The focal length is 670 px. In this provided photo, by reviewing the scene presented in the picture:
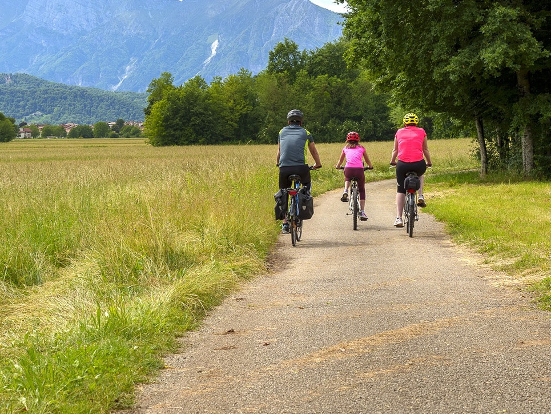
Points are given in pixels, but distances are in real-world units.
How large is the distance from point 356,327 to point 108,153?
56.5 meters

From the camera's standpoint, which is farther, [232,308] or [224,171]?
[224,171]

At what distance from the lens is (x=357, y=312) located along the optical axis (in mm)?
6383

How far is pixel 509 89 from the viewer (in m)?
23.6

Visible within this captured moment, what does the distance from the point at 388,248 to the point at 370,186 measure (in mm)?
16022

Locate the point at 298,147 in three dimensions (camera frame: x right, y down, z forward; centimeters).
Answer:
(39, -103, 1147)

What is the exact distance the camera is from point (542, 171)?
76.0 feet

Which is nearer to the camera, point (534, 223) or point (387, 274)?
point (387, 274)

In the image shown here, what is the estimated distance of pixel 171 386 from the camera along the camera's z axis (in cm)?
453

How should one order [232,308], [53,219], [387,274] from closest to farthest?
[232,308] < [387,274] < [53,219]

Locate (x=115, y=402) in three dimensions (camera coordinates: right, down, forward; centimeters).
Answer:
(-99, 120, 416)

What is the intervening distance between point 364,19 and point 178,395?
20735 mm

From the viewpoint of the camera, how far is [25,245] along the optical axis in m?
8.75

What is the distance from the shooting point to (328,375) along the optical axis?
456 centimetres

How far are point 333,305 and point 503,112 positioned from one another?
62.4 feet

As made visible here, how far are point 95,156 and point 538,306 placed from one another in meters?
48.0

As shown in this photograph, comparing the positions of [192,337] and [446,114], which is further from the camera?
[446,114]

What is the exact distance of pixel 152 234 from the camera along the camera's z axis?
8.77 m

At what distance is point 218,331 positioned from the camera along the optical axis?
5968mm

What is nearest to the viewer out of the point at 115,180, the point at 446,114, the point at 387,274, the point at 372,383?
the point at 372,383

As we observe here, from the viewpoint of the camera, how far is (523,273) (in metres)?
8.10

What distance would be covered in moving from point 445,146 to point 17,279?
158 feet

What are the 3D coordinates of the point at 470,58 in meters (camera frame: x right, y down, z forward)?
(5.98, -4.57, 20.39)
